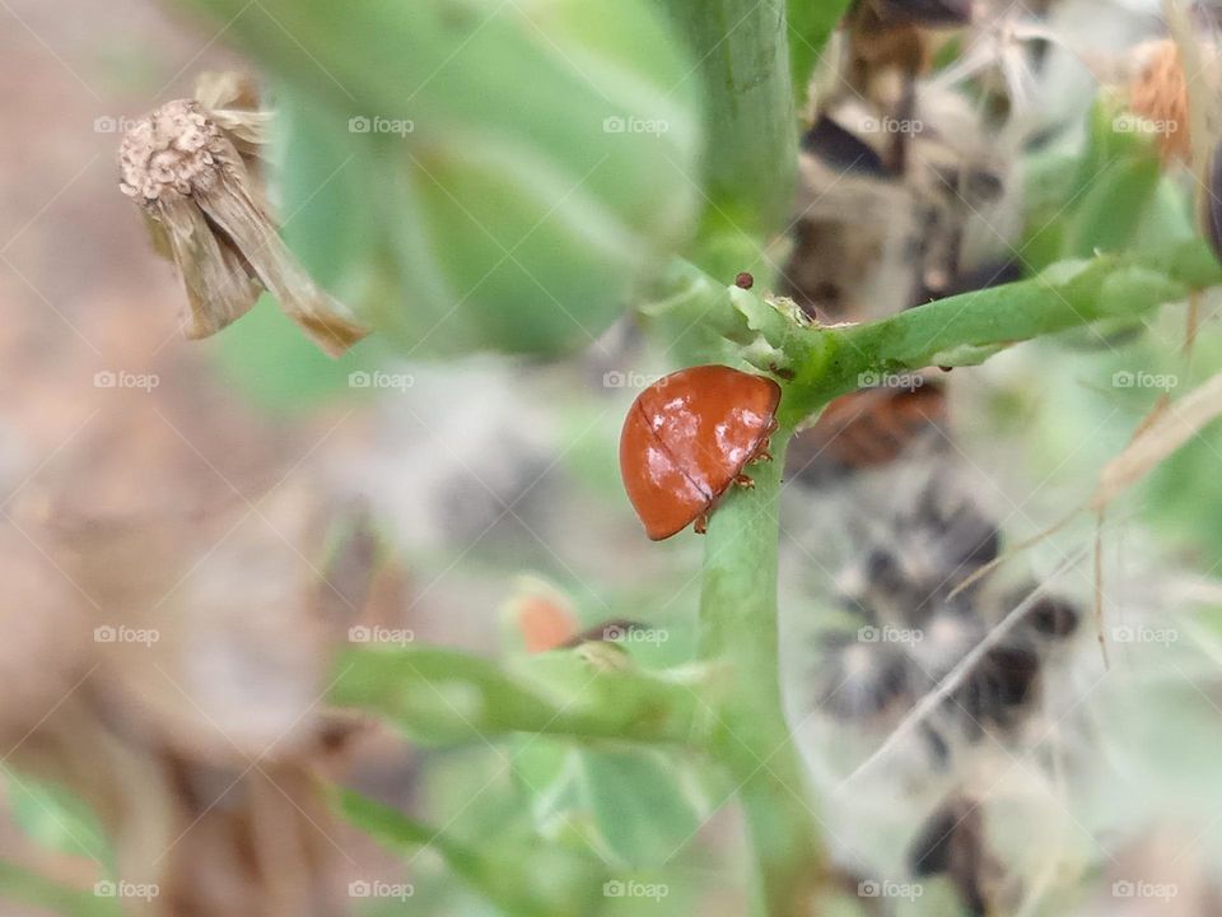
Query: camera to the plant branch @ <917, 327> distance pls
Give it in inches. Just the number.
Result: 1.5
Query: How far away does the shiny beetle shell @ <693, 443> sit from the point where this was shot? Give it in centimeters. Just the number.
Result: 3.9
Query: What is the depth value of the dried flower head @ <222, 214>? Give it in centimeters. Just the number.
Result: 3.9
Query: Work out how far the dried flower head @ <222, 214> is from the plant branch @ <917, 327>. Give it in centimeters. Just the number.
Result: 1.8
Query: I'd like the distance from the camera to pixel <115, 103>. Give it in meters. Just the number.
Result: 0.044
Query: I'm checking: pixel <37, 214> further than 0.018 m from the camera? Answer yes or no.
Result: Yes
